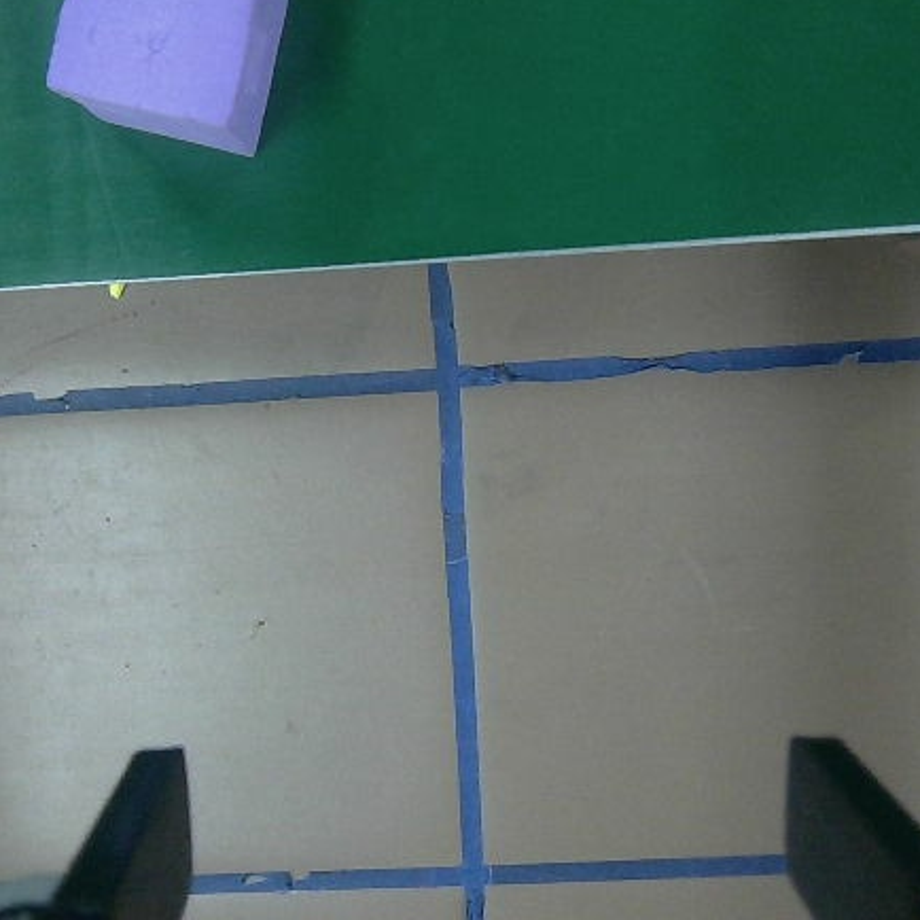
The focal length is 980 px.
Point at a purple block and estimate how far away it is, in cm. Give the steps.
Position in the image: (168, 26)
Endpoints: (63, 2), (279, 49)
Size in pixels = sqrt((279 - 63)^2 + (49 - 2)^2) = 221 px
Physical size: about 7.2 cm
Distance from the camera = focal length * physical size / size in pixels = 980 * 7.2 / 221 = 31.9 cm
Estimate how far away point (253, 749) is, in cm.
47.3
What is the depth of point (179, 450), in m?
0.457
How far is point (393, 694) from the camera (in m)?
0.467
